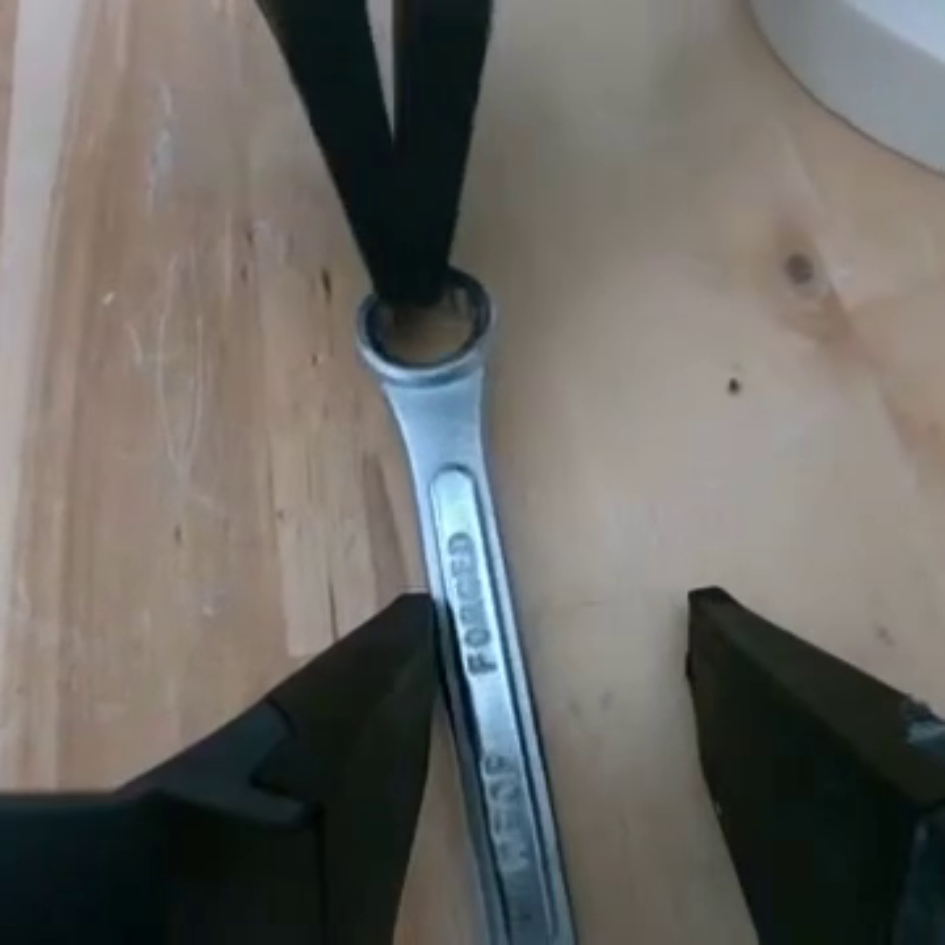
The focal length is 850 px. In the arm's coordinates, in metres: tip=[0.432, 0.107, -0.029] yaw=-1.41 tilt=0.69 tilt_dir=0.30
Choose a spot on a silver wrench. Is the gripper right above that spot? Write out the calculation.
Silver wrench: at (434, 392)
Spot straight below the gripper: (560, 620)
Error right in the picture ≈ -0.013 m
Error up in the picture ≈ 0.021 m
Picture right, in the arm's axes = (cos(yaw), sin(yaw)) = (cos(-1.41), sin(-1.41)) = (0.160, -0.987)
Picture up, in the arm's axes = (-sin(yaw), cos(yaw)) = (0.987, 0.160)
Move = error right · picture right + error up · picture up = -0.013 · (0.160, -0.987) + 0.021 · (0.987, 0.160) = (0.019, 0.016) m
Target = tip + move = (0.432, 0.107) + (0.019, 0.016) = (0.451, 0.123) m
Distance to move = √(0.019² + 0.016²) = 0.025 m
Lined up (within 0.02 m)? 0.025 ≥ 0.02, so no
